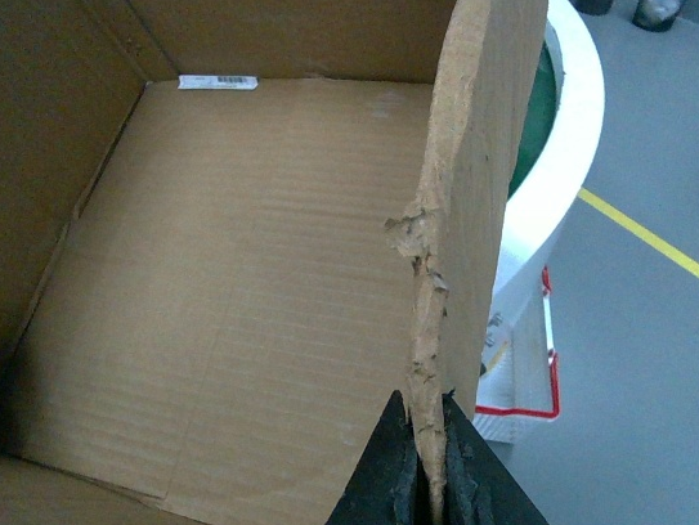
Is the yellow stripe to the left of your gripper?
No, the yellow stripe is to the right of the gripper.

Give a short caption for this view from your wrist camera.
Gripper at the edge of an open cardboard box

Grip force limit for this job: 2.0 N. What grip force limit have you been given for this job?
2.0 N

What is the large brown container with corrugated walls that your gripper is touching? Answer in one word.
Box

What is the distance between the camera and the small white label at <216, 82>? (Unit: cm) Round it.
about 40 cm

